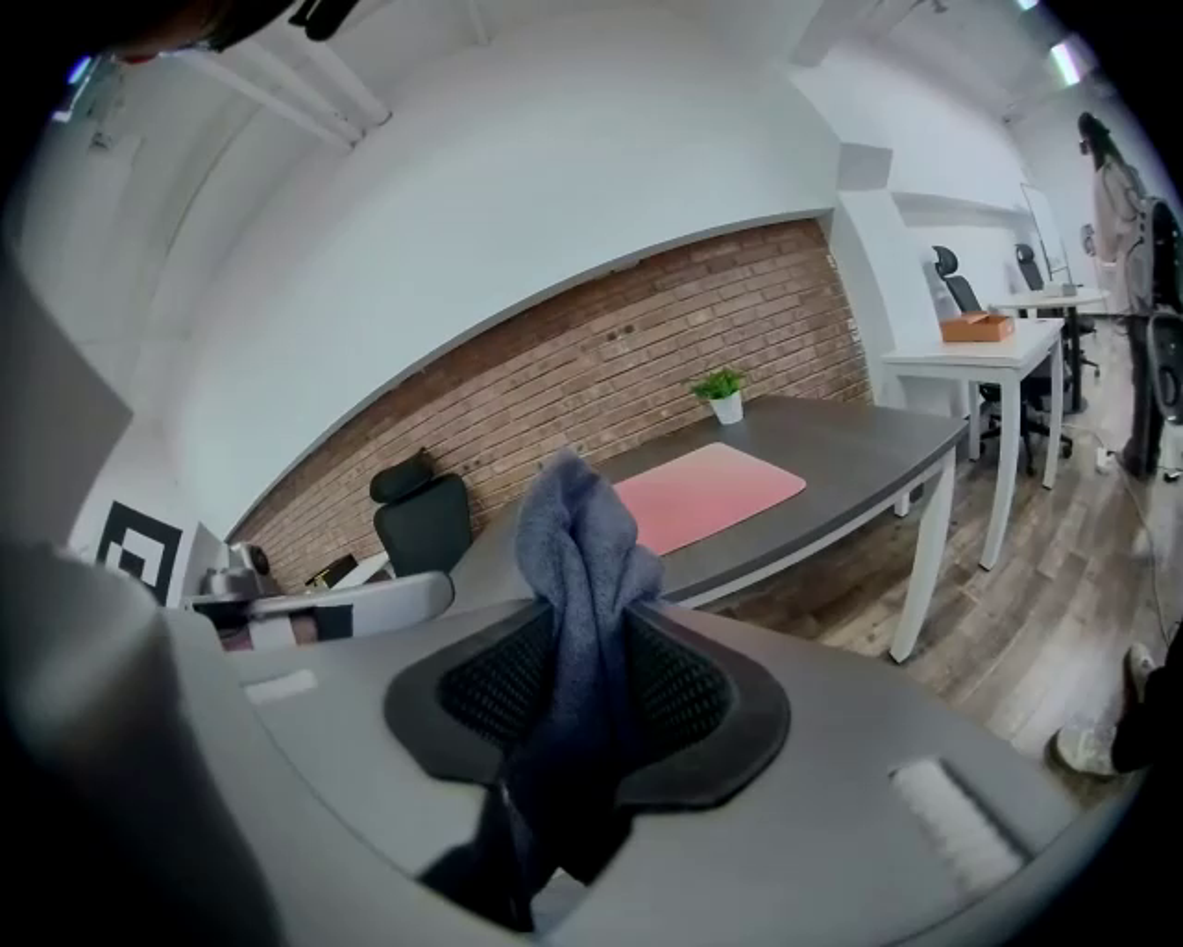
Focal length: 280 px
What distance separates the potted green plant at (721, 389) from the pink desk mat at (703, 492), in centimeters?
Estimated: 48.5 centimeters.
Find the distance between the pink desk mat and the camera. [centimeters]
About 55.2 centimeters from the camera.
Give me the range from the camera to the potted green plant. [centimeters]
Estimated at 86.6 centimeters.
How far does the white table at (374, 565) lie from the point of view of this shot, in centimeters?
Somewhere near 116.9 centimeters.
